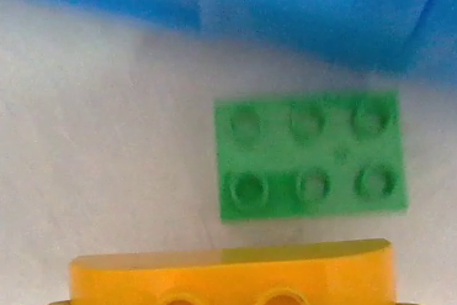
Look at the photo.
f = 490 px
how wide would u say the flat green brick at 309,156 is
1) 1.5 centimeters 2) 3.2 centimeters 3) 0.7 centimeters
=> 2) 3.2 centimeters
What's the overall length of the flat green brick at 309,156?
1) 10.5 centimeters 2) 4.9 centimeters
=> 2) 4.9 centimeters
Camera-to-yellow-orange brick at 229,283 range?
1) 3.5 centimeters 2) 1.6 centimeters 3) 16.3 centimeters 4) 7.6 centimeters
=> 4) 7.6 centimeters
